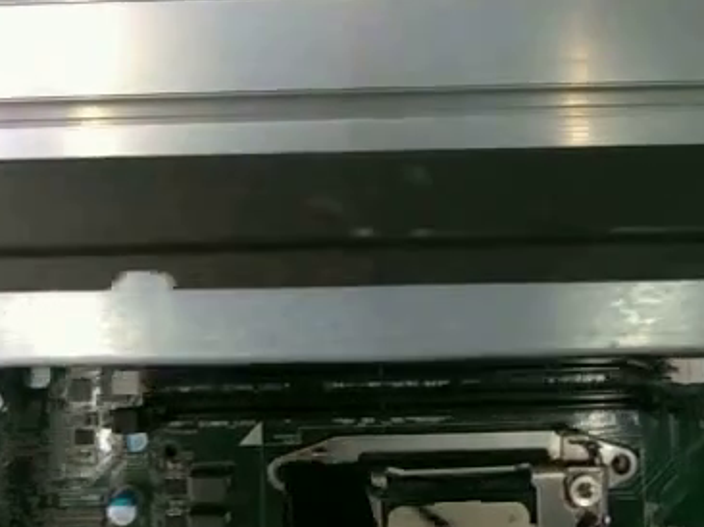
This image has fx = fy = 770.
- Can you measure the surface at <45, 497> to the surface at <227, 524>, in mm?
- The distance is about 52 mm.
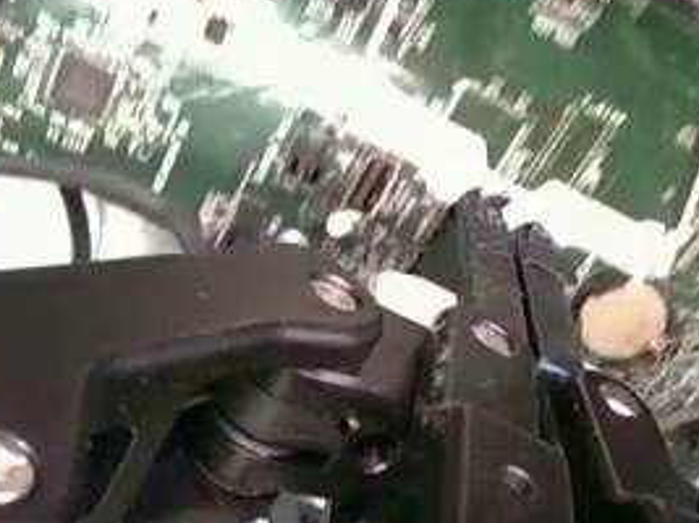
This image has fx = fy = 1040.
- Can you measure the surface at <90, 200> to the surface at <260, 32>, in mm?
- The distance is about 60 mm.
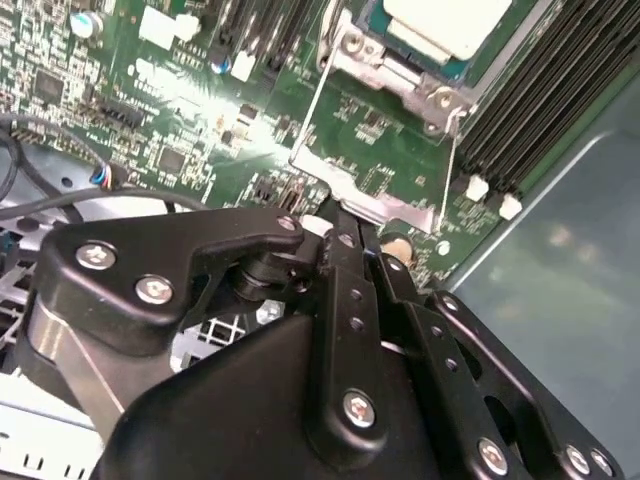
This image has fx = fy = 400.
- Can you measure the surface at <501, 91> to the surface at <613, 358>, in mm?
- The distance is about 213 mm.
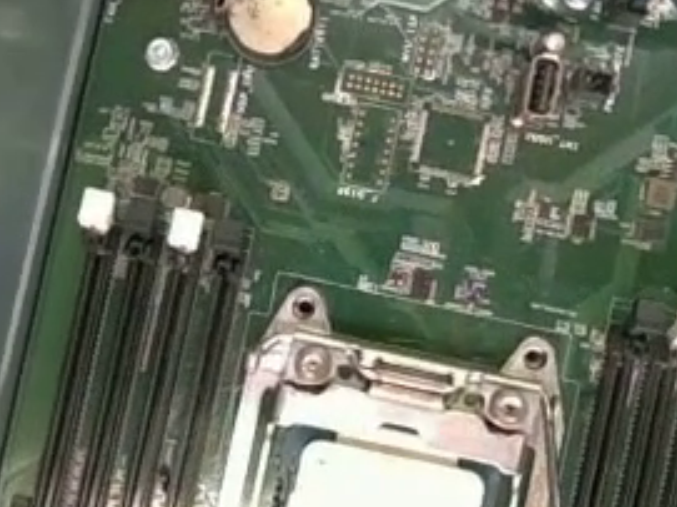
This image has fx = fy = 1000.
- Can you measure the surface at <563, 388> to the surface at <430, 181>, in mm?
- The distance is about 58 mm.
